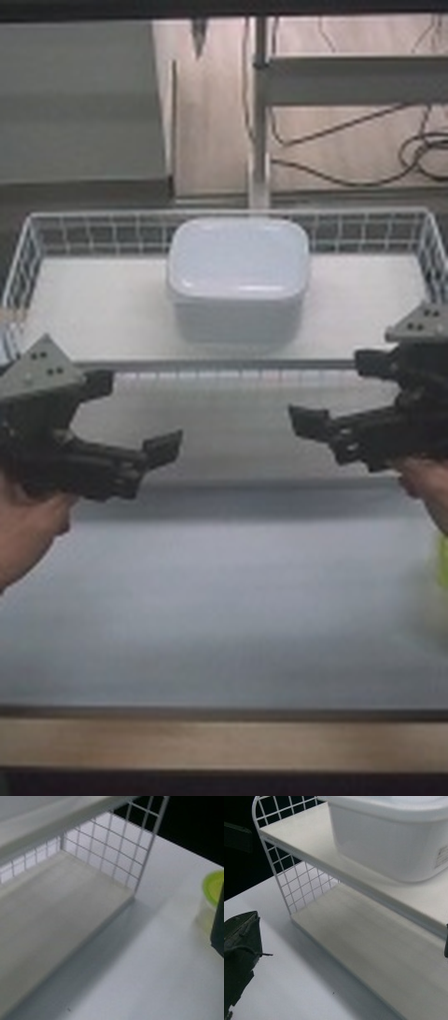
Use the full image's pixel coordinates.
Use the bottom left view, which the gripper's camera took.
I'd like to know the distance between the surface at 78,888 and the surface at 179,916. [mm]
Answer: The distance is about 155 mm.
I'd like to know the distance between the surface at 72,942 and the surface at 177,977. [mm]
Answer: The distance is about 134 mm.
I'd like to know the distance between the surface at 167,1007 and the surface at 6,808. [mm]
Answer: The distance is about 269 mm.
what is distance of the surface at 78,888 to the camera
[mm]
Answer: Depth: 412 mm.
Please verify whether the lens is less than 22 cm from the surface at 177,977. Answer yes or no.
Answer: No.
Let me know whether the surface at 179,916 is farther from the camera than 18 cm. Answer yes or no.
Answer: Yes.
